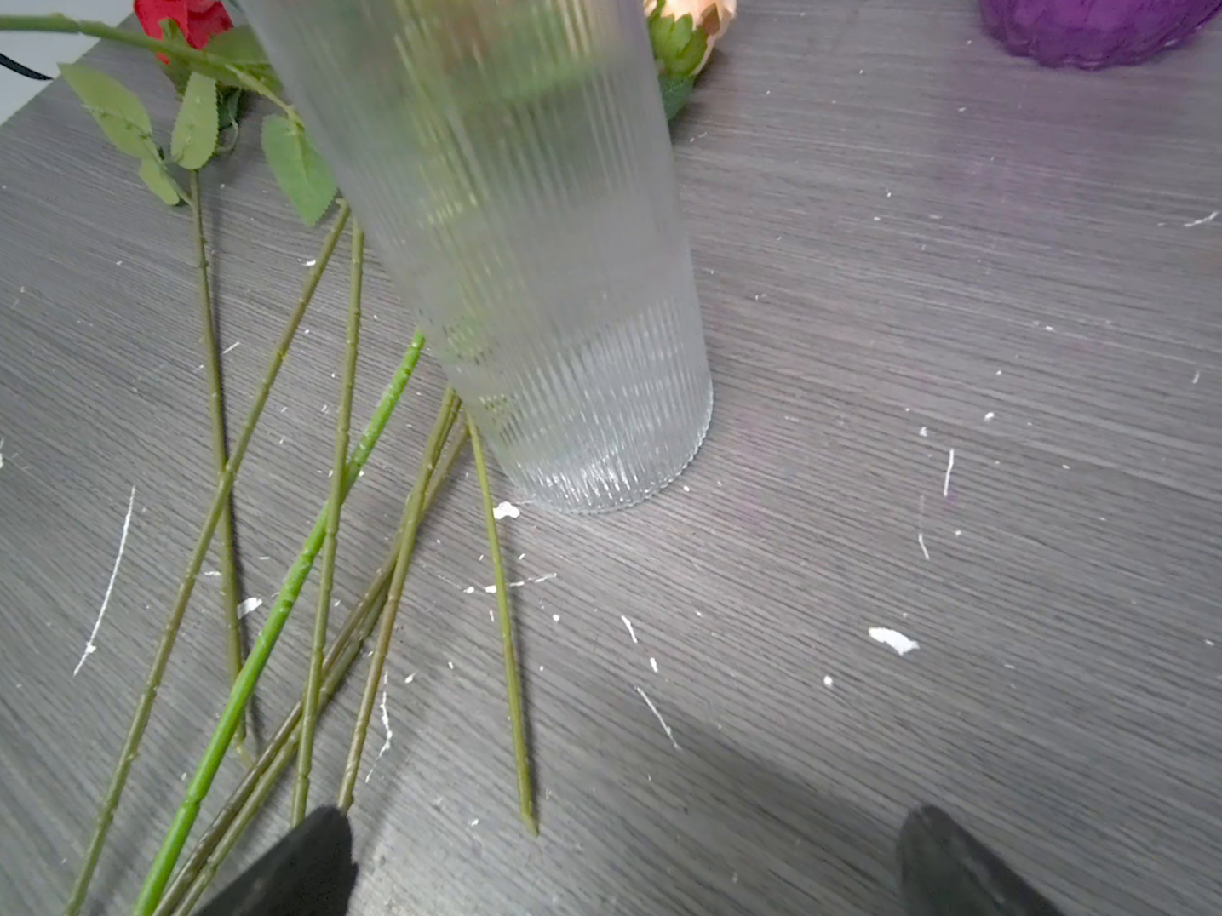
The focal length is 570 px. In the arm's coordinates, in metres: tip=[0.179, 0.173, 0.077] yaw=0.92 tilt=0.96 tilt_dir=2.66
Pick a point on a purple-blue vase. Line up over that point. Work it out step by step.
Purple-blue vase: at (1065, 28)
Spot straight below the gripper: (687, 832)
Offset right in the image: about 0.179 m
Offset up in the image: about 0.283 m
Image right, in the arm's axes = (cos(yaw), sin(yaw)) = (cos(0.92), sin(0.92)) = (0.606, 0.796)
Image up, in the arm's axes = (-sin(yaw), cos(yaw)) = (-0.796, 0.606)
Move = offset right * image right + offset up * image up = 0.179 * (0.606, 0.796) + 0.283 * (-0.796, 0.606) = (-0.117, 0.314) m
Goal = tip + move = (0.179, 0.173) + (-0.117, 0.314) = (0.062, 0.487) m
Length of the move = sqrt((-0.117)^2 + 0.314^2) = 0.335 m
Lined up already (within 0.02 m)? 0.335 >= 0.02, so no
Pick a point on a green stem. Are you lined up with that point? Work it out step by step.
Green stem: at (231, 472)
Spot straight below the gripper: (687, 832)
Offset right in the image: about -0.191 m
Offset up in the image: about 0.131 m
Image right, in the arm's axes = (cos(yaw), sin(yaw)) = (cos(0.92), sin(0.92)) = (0.606, 0.796)
Image up, in the arm's axes = (-sin(yaw), cos(yaw)) = (-0.796, 0.606)
Move = offset right * image right + offset up * image up = -0.191 * (0.606, 0.796) + 0.131 * (-0.796, 0.606) = (-0.220, -0.073) m
Goal = tip + move = (0.179, 0.173) + (-0.220, -0.073) = (-0.041, 0.100) m
Length of the move = sqrt((-0.220)^2 + (-0.073)^2) = 0.232 m
Lined up (within 0.02 m)? 0.232 >= 0.02, so no
